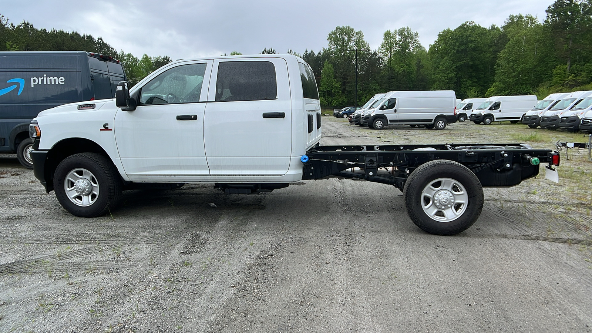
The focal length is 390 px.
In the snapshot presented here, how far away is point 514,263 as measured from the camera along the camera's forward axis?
3.78m

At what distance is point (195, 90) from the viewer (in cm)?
491

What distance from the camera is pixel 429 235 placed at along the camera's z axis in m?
4.60

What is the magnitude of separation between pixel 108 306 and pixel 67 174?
116 inches

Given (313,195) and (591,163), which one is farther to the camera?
(591,163)

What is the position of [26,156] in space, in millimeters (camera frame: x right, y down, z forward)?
(-6280, -237, 8969)

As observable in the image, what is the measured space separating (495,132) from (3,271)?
73.1 ft

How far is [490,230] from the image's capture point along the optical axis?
4738 millimetres

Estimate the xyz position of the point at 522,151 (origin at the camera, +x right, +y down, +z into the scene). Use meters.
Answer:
(2.73, -0.18, 4.64)

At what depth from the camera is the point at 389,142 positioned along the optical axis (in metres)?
15.4

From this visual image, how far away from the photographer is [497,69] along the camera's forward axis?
6322cm

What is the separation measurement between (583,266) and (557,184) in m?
4.14

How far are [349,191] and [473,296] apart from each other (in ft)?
12.9

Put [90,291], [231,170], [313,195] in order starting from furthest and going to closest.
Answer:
[313,195], [231,170], [90,291]

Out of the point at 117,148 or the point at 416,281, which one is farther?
the point at 117,148

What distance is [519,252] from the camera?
4.04m

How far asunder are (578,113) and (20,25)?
201ft

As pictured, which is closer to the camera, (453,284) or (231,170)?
(453,284)

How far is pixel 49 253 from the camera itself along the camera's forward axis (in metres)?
4.14

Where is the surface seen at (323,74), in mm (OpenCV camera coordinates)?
(5318, -17740, 74375)

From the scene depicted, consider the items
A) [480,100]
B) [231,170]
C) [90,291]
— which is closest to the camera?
[90,291]

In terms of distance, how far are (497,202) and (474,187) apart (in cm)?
207

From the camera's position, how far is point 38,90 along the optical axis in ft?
28.2
